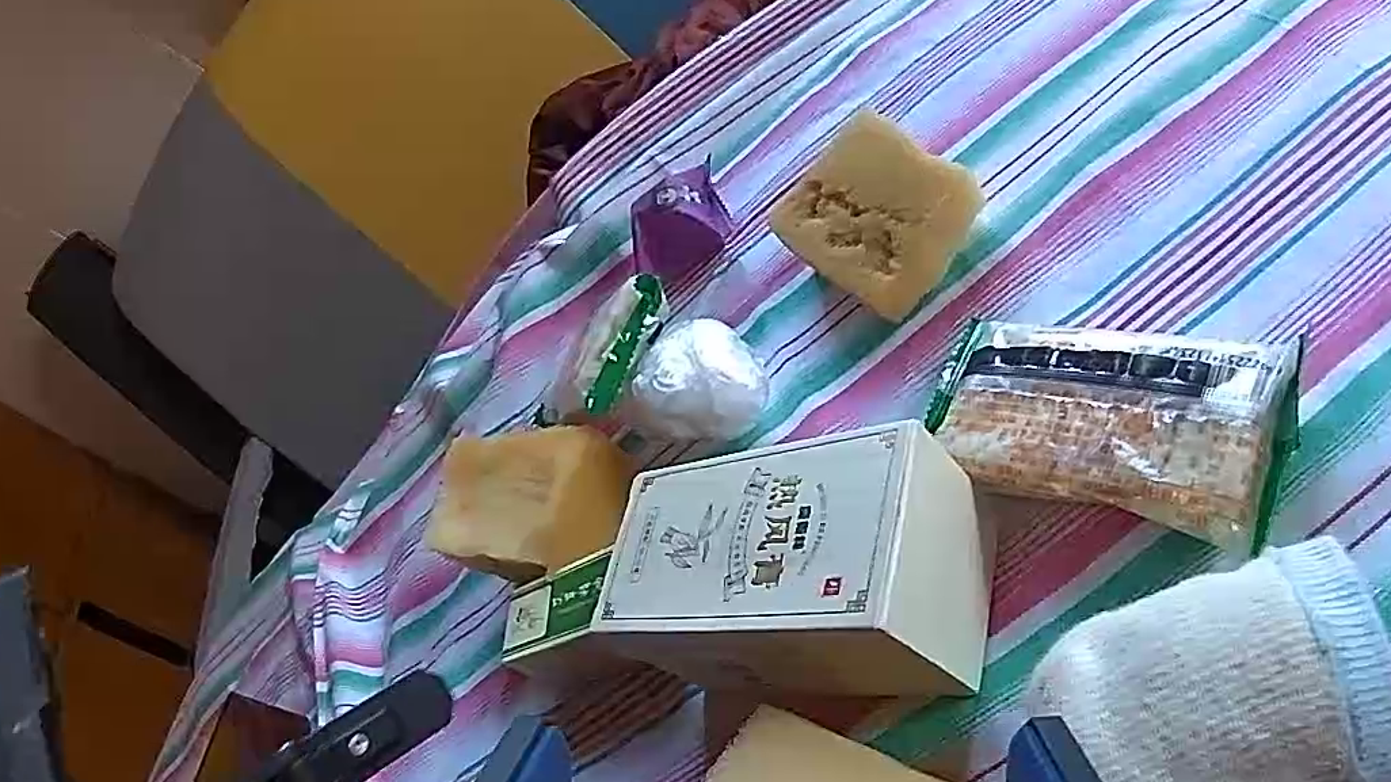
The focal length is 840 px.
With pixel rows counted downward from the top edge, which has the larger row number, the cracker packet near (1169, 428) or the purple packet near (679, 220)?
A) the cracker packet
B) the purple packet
A)
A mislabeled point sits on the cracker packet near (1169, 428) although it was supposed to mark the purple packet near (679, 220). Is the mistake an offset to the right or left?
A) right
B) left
A)
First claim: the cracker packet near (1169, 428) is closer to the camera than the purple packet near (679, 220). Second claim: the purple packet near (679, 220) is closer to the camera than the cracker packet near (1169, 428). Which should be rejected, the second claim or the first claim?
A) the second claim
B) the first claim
A)
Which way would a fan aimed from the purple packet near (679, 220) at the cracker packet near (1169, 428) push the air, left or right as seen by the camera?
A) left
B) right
B)
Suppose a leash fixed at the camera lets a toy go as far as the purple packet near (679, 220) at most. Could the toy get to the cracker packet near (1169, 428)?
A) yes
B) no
A)
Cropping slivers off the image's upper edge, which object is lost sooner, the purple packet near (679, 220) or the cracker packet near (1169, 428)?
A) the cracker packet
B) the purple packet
B)
